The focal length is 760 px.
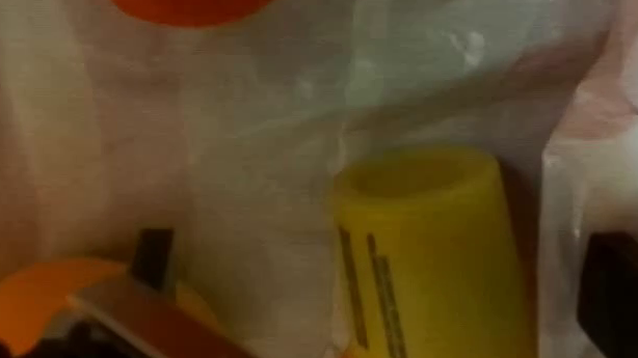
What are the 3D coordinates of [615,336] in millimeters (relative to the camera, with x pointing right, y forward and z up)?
(57, 157, -31)

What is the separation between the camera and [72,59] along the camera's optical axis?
181mm

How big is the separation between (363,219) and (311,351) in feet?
0.20

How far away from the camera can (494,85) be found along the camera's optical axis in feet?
0.60

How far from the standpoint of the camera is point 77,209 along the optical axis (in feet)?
0.64

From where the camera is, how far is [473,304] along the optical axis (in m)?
0.17

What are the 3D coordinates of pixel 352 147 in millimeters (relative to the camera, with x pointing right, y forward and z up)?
(8, 189, 8)

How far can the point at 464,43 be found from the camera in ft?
0.58

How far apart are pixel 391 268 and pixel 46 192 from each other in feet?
0.30

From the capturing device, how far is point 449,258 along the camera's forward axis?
0.545ft

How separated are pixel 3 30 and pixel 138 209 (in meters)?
0.06

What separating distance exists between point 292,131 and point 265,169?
0.01 metres

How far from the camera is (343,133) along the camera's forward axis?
18.8 cm

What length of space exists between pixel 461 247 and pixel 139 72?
3.40 inches

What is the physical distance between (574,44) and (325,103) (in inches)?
2.26

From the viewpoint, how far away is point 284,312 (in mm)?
211

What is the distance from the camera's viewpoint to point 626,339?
0.503 feet

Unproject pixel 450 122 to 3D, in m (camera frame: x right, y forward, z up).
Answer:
(0.031, 0.187, 0.014)
